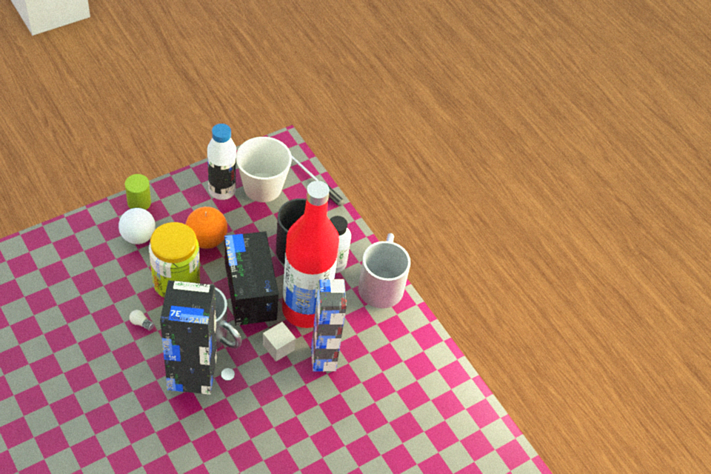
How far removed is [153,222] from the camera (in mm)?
1706

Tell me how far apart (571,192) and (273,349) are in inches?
50.85

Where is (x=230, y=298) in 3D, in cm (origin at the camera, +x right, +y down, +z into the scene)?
(-19.8, 9.7, 168.0)

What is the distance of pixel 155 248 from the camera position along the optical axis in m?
1.584

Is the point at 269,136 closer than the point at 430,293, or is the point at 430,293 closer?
the point at 269,136

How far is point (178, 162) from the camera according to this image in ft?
8.564

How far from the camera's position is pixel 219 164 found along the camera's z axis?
1722mm

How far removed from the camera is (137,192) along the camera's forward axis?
172.5cm

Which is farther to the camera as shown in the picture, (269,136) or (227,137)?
(269,136)

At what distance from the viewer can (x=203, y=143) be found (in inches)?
104.48

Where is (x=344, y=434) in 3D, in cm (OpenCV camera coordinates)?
(-1.6, 29.1, 156.2)

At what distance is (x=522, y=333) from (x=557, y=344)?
3.22 inches

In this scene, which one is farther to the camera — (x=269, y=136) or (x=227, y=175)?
(x=269, y=136)

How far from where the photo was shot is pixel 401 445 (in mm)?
1560

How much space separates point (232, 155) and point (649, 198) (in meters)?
1.350

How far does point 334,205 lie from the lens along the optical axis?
5.942 feet

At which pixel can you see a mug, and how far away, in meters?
(384, 266), 1.728 meters

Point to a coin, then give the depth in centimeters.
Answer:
(227,374), 160.0 centimeters

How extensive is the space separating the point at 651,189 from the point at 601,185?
13.1cm
